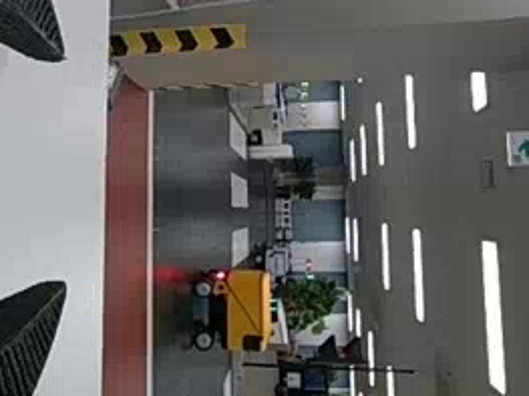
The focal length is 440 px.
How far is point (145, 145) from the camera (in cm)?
332.8
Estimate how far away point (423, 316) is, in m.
5.930
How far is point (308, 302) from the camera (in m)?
8.872
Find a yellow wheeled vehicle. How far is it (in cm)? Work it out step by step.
Pixel: (232, 294)
Endpoints: (232, 270), (232, 348)
Size in the image = 348 − 270 = 78 px
Real size ≈ 72.9 cm
Depth = focal length × real size / size in the image = 440 × 72.9 / 78 = 411.2 cm
